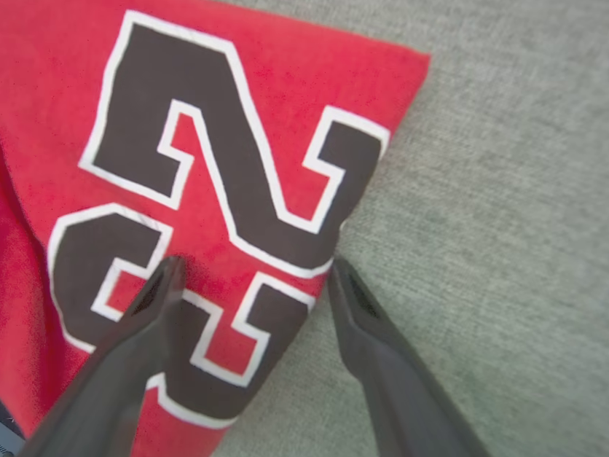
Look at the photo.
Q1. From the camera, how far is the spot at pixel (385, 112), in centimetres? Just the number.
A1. 9.5

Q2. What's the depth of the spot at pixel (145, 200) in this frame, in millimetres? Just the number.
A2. 104

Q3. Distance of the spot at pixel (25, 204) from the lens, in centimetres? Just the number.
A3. 10.8

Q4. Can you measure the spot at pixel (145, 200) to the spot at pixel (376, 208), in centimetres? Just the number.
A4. 6.8

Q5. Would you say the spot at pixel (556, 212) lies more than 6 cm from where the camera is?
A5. Yes.

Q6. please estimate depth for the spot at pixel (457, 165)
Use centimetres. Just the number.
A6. 9.6

